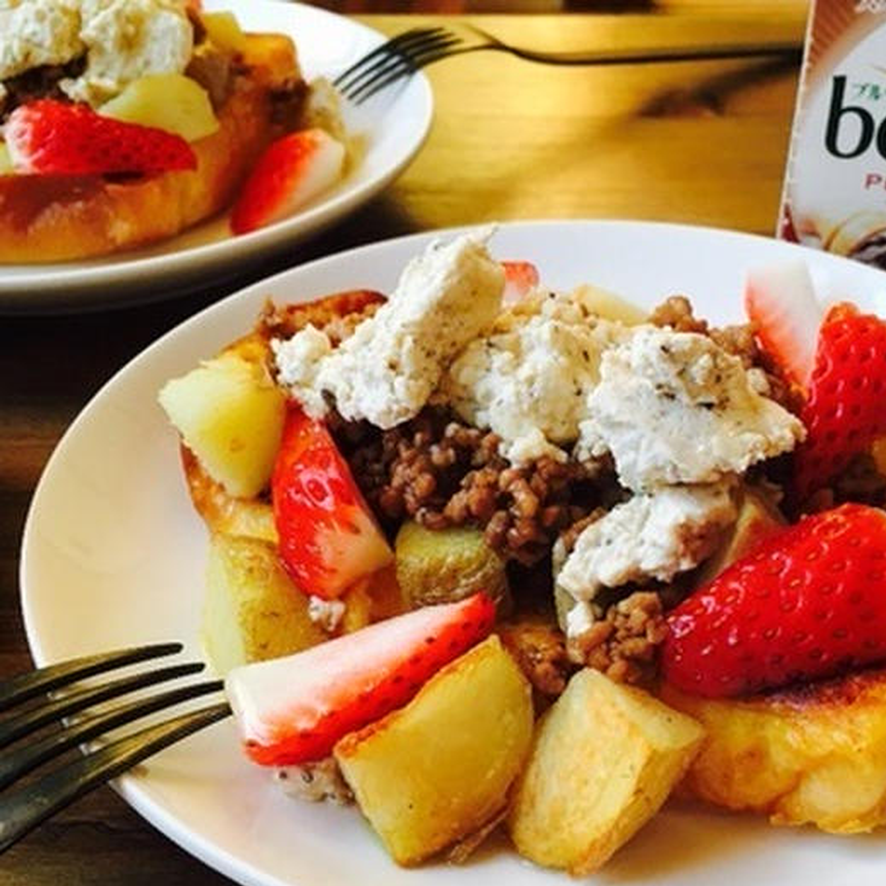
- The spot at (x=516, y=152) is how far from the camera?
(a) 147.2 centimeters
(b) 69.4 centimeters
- b
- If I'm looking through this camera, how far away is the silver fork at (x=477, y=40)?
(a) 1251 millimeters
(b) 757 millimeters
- b
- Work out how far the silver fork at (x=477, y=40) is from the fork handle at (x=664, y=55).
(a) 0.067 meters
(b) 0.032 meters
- a
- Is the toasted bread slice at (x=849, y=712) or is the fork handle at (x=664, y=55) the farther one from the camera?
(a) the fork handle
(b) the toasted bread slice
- a
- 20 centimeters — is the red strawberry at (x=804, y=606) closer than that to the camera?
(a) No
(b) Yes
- a
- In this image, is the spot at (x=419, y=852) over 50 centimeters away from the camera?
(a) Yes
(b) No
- b
